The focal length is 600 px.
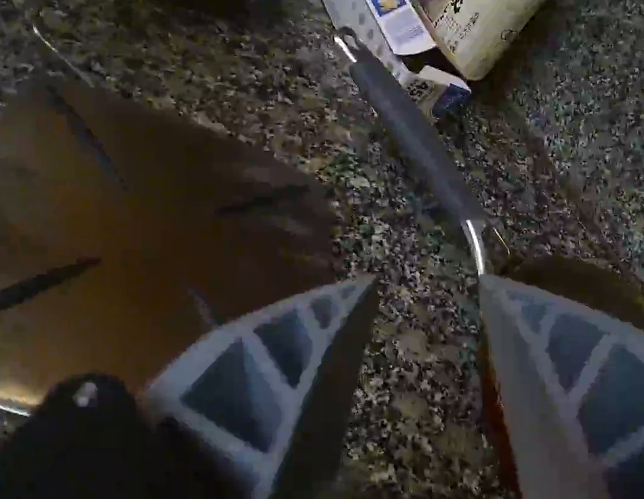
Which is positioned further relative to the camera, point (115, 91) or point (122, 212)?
point (115, 91)

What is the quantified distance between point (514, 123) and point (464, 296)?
0.252m

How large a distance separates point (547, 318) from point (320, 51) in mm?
413

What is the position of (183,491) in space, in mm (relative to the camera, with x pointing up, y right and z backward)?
(-26, -15, -69)

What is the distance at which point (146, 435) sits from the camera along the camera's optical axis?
0.076 meters

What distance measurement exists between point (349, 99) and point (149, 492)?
0.408 m

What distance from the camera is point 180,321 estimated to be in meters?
0.266

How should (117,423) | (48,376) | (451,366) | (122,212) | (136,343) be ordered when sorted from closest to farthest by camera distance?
(117,423) < (48,376) < (136,343) < (122,212) < (451,366)

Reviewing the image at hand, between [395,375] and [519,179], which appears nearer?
[395,375]

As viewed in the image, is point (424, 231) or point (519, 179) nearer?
point (424, 231)

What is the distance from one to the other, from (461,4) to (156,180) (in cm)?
30.2

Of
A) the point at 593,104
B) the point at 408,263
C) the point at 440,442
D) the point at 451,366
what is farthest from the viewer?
the point at 593,104

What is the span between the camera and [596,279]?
38.6 centimetres

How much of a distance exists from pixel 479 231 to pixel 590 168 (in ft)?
0.710

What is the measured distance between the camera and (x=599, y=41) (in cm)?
47.7

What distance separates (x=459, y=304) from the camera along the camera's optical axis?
0.371 m

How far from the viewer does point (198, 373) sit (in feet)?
0.296

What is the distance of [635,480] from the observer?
69mm

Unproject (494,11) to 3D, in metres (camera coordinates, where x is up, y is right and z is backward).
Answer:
(0.189, 0.135, -0.448)

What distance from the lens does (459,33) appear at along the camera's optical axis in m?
0.473

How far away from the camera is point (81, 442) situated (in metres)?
0.075

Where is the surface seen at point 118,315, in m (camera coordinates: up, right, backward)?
(-0.027, -0.082, -0.255)

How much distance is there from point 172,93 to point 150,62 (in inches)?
1.11
